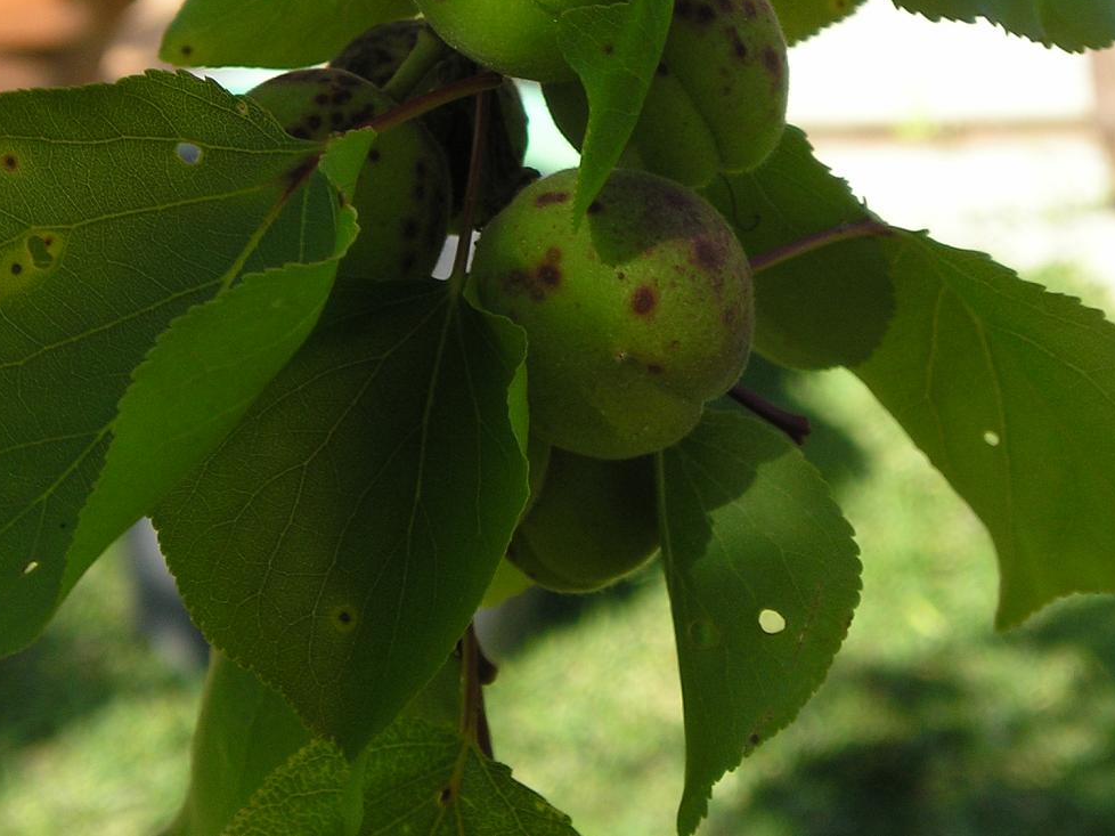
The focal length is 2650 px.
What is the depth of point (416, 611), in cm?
33.5
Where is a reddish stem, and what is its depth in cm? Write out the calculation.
Position in the image: (820, 242)
Endpoints: (750, 262), (888, 224)
Size in pixels = √((888 - 750)² + (262 - 224)²) = 143 px
Real size ≈ 2.1 cm
Depth = focal length · real size / size in pixels = 2650 · 2.1 / 143 = 38.9 cm
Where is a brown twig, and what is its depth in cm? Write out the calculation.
Position in the image: (434, 99)
Endpoints: (364, 126), (499, 74)
Size in pixels = √((499 - 364)² + (126 - 74)²) = 145 px
Real size ≈ 1.9 cm
Depth = focal length · real size / size in pixels = 2650 · 1.9 / 145 = 34.7 cm
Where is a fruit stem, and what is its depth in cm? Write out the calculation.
Position in the image: (471, 192)
Endpoints: (455, 297), (486, 90)
Size in pixels = √((486 - 455)² + (297 - 90)²) = 209 px
Real size ≈ 2.9 cm
Depth = focal length · real size / size in pixels = 2650 · 2.9 / 209 = 36.8 cm
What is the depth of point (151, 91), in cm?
33.9
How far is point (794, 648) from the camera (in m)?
0.356
